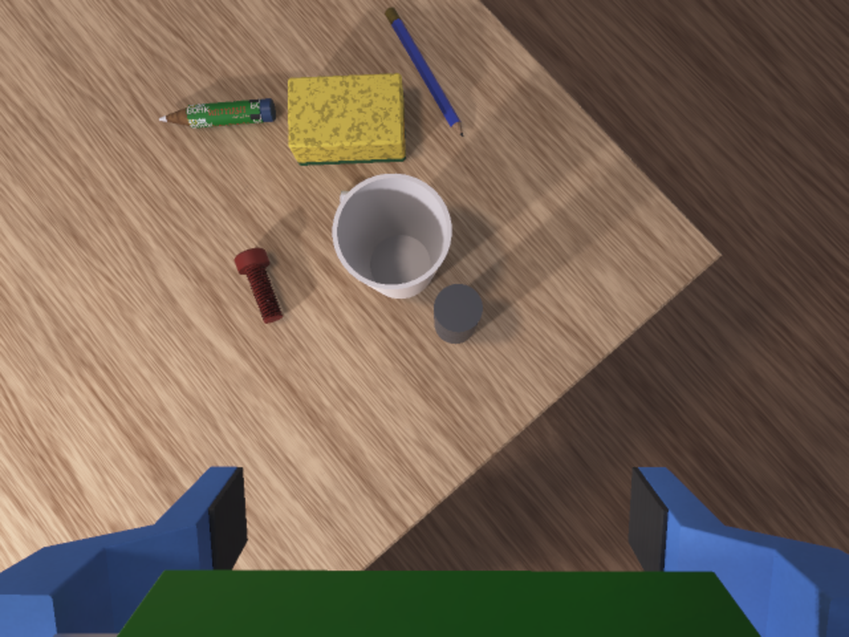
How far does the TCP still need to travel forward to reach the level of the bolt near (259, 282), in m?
0.335 m
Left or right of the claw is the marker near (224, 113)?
left
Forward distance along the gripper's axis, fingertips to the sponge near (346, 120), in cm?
35.5 cm
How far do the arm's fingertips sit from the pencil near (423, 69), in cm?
43.6 cm
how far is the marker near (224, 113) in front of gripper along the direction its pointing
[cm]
38.1 cm
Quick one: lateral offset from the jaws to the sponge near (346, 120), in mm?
67 mm to the left
